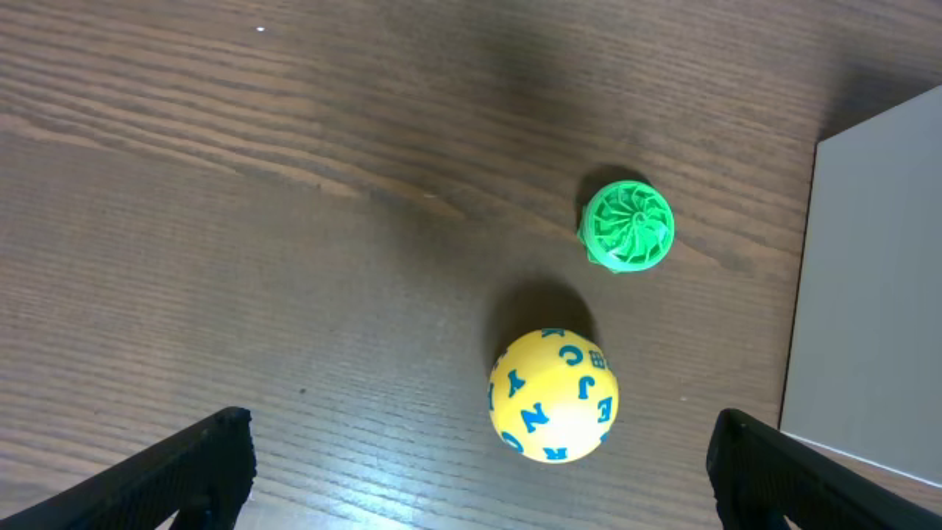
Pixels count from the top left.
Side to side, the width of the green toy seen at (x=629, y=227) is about 5.3 cm.
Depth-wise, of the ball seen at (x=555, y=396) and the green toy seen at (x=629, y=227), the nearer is the ball.
